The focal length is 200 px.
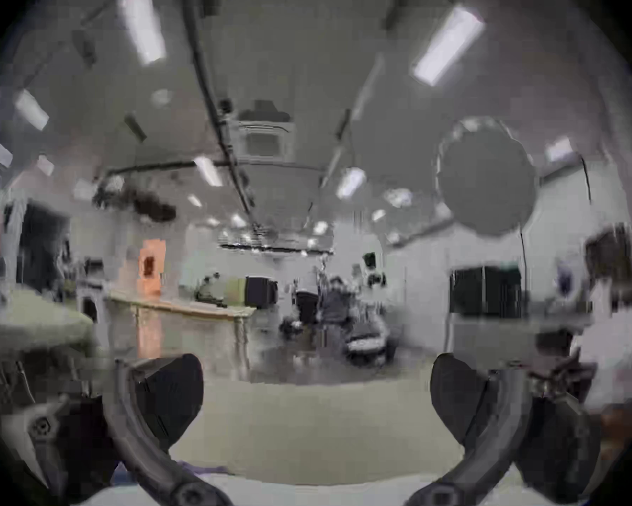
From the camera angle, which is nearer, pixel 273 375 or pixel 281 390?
pixel 281 390

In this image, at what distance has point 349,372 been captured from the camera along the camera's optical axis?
223.7cm

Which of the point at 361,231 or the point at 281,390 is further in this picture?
the point at 361,231

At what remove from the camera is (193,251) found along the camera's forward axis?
6199 millimetres

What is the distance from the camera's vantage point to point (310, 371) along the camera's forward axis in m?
2.24

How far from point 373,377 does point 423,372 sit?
0.71 m

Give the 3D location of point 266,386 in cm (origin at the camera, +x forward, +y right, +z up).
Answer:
(93.0, -27.5, -73.3)

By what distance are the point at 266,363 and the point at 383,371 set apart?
5.066ft

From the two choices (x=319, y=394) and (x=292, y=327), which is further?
(x=292, y=327)

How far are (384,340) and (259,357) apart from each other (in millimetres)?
1790

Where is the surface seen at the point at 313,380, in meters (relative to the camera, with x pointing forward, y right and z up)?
(1.937, -0.033, -1.416)

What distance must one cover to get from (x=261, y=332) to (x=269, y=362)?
184.9 cm

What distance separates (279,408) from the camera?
71.1 cm

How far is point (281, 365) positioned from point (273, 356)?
0.41 metres

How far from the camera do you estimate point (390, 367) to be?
2.35 metres

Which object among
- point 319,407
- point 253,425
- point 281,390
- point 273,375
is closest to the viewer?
point 253,425

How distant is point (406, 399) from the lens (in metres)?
0.79

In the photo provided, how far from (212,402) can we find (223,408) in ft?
0.24

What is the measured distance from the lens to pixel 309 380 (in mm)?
1963

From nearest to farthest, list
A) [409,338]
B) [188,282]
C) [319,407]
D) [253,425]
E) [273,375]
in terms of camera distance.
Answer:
[253,425], [319,407], [273,375], [409,338], [188,282]

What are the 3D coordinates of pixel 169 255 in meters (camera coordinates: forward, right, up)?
(6.000, -5.268, -0.071)

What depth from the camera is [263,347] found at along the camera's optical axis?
10.214 ft

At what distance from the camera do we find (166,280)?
582.8 centimetres
